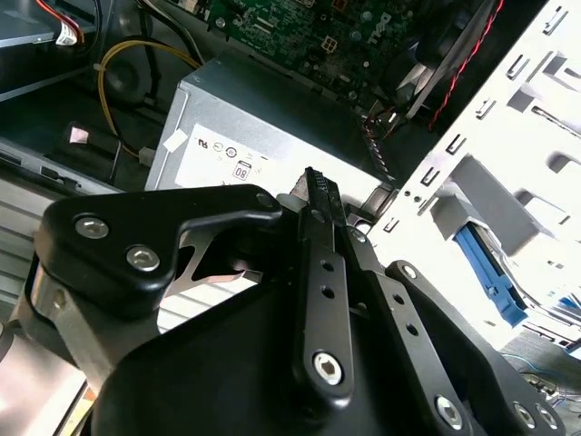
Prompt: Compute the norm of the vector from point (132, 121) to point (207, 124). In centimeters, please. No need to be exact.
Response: 18 cm

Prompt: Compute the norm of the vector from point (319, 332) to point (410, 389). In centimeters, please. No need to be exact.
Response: 2 cm

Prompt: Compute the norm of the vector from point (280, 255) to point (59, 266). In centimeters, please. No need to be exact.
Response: 6 cm

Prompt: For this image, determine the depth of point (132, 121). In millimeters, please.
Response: 347 mm

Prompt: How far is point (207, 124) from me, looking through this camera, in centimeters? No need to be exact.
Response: 20 cm

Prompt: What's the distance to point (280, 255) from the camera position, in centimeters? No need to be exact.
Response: 11 cm

